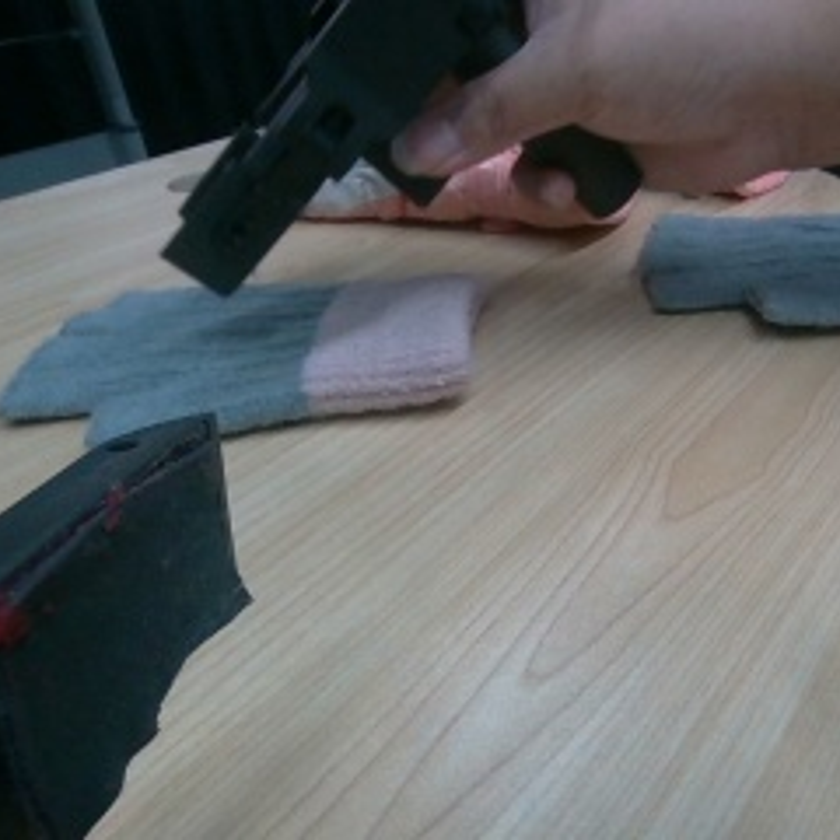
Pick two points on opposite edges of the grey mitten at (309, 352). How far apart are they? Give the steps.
Actual size ≈ 15.7 cm
Opposite edges: (16, 374), (470, 341)
Size in pixels = √((470 − 16)² + (374 − 341)²) = 455 px
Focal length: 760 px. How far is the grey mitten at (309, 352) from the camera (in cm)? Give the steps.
Depth = focal length × actual size / size in pixels = 760 × 15.7 / 455 = 26.2 cm
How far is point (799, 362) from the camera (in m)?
0.257
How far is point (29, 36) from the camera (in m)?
1.495
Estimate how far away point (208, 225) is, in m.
0.225
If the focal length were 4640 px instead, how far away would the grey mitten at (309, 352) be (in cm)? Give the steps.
Depth = focal length × actual size / size in pixels = 4640 × 15.7 / 455 = 160.1 cm
